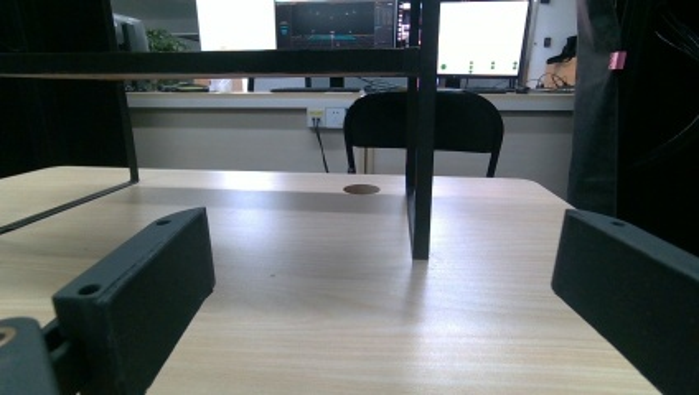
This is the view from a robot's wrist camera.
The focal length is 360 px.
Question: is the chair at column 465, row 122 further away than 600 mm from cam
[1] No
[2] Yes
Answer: 2

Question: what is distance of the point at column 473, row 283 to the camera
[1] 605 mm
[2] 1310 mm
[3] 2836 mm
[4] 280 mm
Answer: 4

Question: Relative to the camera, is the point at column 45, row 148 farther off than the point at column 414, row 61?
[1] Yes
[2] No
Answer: 1

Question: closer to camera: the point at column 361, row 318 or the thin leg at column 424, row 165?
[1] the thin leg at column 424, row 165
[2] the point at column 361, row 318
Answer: 2

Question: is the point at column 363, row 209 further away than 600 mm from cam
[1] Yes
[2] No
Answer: 2

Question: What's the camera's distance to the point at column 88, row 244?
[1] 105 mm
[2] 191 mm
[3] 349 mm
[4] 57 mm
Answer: 3

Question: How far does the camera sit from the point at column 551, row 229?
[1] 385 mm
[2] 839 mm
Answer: 1

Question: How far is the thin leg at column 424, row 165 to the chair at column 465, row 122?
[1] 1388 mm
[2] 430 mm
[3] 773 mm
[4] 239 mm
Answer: 3

